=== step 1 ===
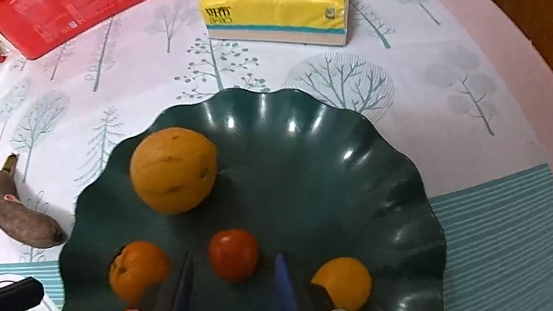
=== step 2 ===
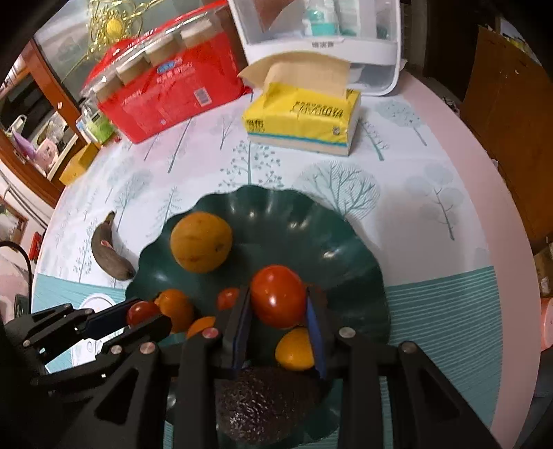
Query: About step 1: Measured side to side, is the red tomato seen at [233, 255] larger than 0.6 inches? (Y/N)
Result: Y.
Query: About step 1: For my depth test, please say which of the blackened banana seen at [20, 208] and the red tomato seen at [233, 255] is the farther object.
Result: blackened banana
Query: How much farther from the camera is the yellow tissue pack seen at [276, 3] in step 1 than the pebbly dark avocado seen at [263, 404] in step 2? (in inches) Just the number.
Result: 5.0
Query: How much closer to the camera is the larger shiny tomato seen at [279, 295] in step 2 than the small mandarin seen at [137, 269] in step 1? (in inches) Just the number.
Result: 2.1
